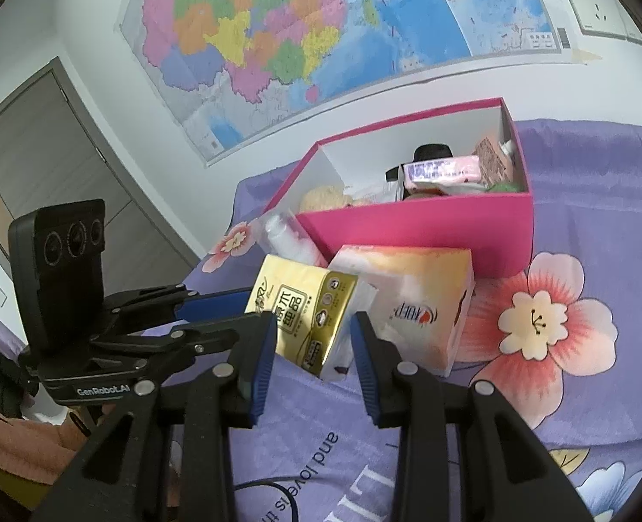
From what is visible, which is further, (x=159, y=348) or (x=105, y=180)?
(x=105, y=180)

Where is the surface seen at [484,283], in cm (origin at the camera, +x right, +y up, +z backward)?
(14.6, -2.1, -20.5)

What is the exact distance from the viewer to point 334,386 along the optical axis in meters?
0.21

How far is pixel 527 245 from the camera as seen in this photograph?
156mm

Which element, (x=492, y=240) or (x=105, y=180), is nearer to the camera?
(x=492, y=240)

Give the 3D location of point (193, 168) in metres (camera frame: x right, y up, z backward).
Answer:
(-0.453, 0.326, -0.829)

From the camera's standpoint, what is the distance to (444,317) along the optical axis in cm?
15.3

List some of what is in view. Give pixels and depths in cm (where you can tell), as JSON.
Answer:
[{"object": "pastel tissue box", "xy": [417, 302], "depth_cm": 16.9}, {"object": "grey door", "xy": [42, 163]}]

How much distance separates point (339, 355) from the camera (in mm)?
123

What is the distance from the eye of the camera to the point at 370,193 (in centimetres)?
37.1

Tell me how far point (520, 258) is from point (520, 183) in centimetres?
6.0

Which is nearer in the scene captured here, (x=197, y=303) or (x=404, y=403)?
(x=404, y=403)

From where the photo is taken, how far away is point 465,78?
0.25 metres

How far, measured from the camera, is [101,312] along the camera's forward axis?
5.57 inches

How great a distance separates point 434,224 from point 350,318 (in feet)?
0.37

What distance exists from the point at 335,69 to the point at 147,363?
43.7 cm

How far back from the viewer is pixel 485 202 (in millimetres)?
150

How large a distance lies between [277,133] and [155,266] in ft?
3.88
